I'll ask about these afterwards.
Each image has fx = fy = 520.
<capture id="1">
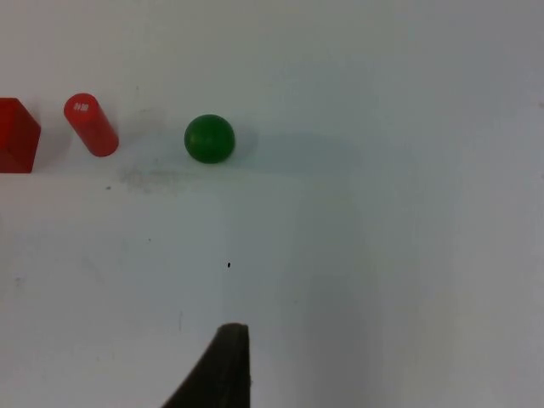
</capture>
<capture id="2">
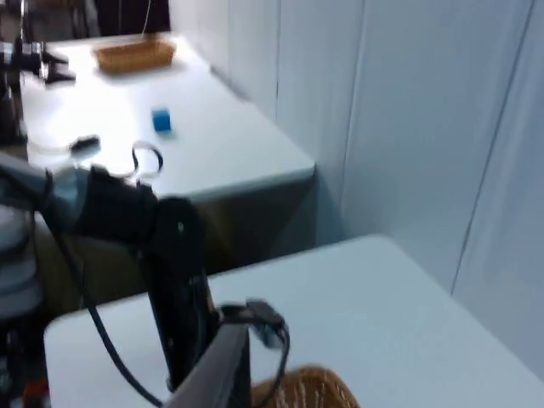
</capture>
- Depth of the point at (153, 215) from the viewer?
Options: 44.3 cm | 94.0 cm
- 44.3 cm
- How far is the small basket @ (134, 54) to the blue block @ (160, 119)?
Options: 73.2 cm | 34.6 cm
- 73.2 cm
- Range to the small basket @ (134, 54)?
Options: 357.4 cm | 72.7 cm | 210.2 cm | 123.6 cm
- 210.2 cm
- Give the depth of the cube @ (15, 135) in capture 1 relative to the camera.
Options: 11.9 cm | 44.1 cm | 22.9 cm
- 44.1 cm
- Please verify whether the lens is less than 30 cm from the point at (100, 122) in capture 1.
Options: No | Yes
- No
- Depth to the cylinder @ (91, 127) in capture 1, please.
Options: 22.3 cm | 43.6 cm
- 43.6 cm
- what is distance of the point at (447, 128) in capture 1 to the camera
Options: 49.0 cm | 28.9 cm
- 49.0 cm
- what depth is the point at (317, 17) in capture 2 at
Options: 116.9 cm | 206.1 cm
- 116.9 cm
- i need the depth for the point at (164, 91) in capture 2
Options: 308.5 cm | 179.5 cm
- 179.5 cm
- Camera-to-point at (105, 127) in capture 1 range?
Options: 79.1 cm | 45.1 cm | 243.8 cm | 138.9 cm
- 45.1 cm
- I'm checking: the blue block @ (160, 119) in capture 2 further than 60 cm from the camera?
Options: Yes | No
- Yes
